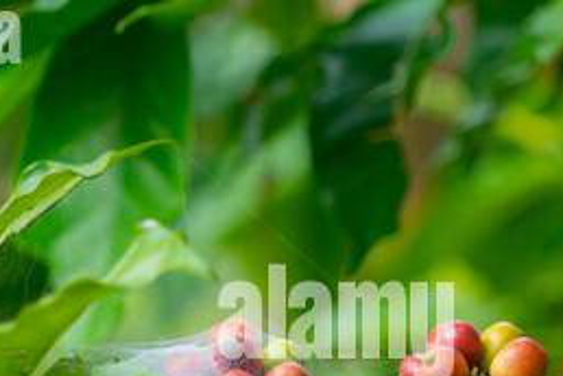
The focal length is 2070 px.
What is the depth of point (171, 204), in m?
0.660
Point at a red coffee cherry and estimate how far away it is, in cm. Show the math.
Position in the image: (459, 339)
Edge pixels: (435, 329), (481, 350)
Size in pixels = √((481 − 435)² + (350 − 329)²) = 51 px
Actual size ≈ 1.3 cm
Distance = focal length × actual size ÷ size in pixels = 2070 × 1.3 ÷ 51 = 52.8 cm
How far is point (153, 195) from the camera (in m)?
0.669
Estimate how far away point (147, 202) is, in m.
0.669
